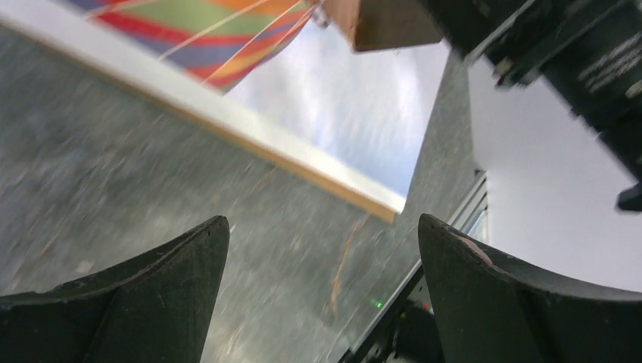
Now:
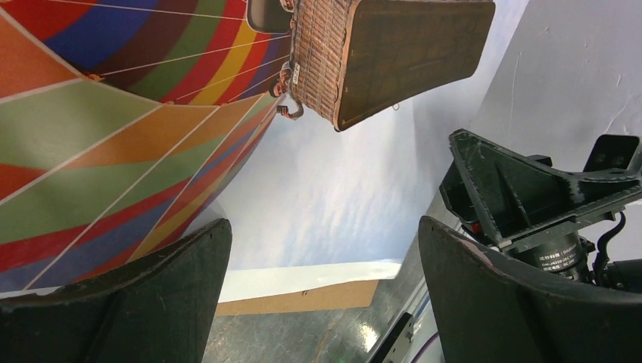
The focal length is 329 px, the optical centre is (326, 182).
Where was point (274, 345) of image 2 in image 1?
[306, 221]
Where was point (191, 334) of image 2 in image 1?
on the gripper
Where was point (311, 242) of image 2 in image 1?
[335, 135]
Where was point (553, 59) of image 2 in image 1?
hidden
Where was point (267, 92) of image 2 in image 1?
[304, 1]
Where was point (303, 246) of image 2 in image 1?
[329, 135]
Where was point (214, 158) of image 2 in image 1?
[270, 32]
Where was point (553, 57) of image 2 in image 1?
hidden
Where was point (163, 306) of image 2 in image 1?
on the gripper
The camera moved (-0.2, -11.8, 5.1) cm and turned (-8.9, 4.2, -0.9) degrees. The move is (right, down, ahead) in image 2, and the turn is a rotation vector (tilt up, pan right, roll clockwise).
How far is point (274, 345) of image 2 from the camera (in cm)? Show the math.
Match in image 1: (306, 221)
Lens distortion: small
Corrected for the turn = (306, 221) rotated by (8.9, -4.2, 0.9) degrees = (282, 169)
Shift in y = 169 - 345 = -176 px
Pixels from centre = 169 - 182 = -13 px
Depth = (focal length * move down - pixels from centre * move ahead) / shift = (329 * (-11.8) - (-13) * 5.1) / (-176) = (-3882.2 - (-66.3)) / (-176) = -3815.9 / (-176) = 21.7 cm
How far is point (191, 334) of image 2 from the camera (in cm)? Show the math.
Match in image 1: it moves with the camera, so can't triangulate
Depth by eye ≈ 10.6 cm
